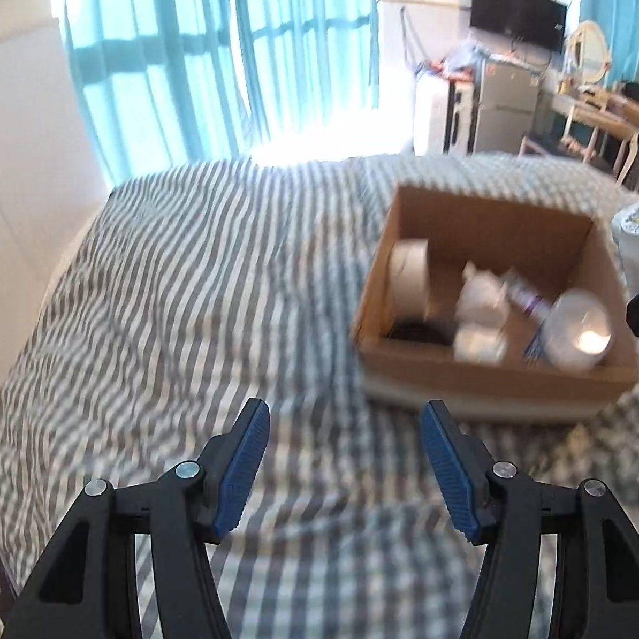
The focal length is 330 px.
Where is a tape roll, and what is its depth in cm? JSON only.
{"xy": [407, 276], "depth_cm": 27.1}
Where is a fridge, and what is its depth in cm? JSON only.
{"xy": [507, 112], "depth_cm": 151.4}
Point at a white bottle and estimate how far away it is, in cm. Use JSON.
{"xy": [480, 298], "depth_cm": 28.6}
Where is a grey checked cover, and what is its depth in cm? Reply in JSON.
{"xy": [169, 304], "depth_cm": 32.9}
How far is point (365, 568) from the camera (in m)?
0.17
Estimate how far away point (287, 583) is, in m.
0.16
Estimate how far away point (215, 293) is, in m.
0.34
